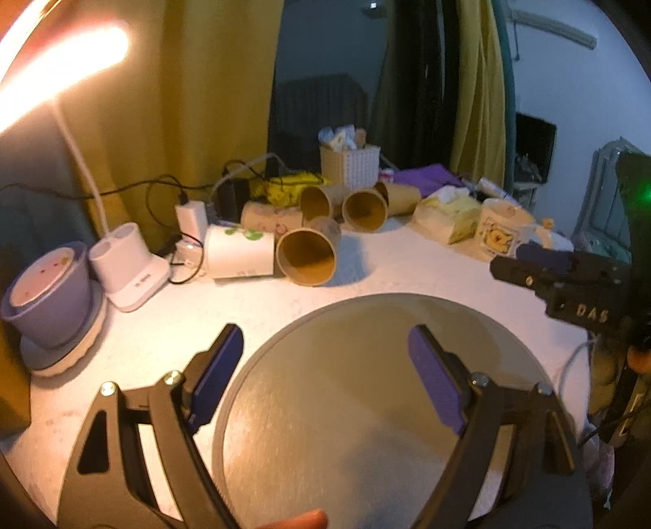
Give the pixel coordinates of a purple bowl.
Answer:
[48, 293]

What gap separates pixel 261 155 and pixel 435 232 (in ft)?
1.077

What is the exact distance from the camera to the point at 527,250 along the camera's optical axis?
0.171 metres

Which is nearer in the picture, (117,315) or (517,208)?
(117,315)

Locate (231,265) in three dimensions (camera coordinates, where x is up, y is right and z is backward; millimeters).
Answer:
(-2, -108, -278)

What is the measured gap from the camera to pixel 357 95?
758mm

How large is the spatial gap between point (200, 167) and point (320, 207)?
0.209 m

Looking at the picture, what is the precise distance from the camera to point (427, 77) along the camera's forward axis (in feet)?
2.496

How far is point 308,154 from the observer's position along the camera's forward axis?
630 mm

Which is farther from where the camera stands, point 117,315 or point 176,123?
point 176,123

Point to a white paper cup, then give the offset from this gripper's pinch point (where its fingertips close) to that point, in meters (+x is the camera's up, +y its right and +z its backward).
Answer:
(239, 252), offset (0.047, -0.096, -0.145)

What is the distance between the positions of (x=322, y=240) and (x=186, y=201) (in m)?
0.206

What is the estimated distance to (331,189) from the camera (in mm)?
401

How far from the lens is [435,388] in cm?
8.2

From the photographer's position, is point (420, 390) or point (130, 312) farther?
point (130, 312)

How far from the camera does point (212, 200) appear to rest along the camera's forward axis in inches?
14.04

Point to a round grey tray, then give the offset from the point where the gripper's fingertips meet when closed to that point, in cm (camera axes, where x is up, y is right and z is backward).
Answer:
(366, 407), offset (-7.7, 3.4, -3.8)

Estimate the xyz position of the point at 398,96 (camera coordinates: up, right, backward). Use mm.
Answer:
(758, 340, -909)

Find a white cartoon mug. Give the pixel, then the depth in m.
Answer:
[505, 234], 0.289 m

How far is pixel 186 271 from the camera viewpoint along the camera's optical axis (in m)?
0.315

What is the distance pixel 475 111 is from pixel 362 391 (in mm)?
1124
